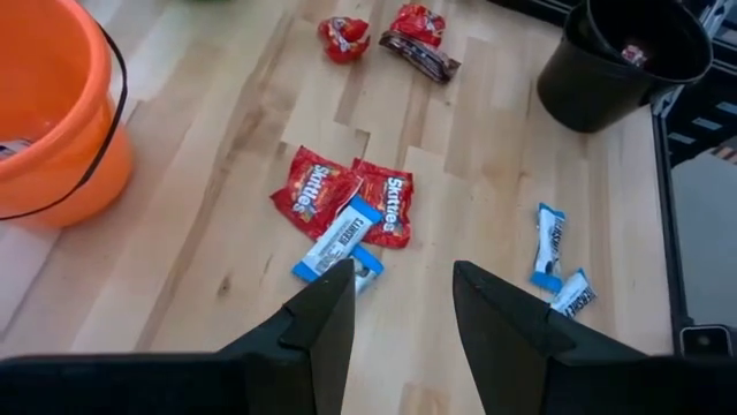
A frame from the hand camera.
Prompt: Filling the blank in 'the orange pail is to the ___ of the red wrapper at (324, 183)', which word makes it false, right or left?
Response: right

Prompt: Measuring each object's horizontal distance from the right edge of the image, which is farther, the orange pail or the red wrapper?
Response: the orange pail

Prompt: In a depth map from this camera where larger values mean farther, would the orange pail have a larger value than the dark brown candy at (431, 61)?
Response: no

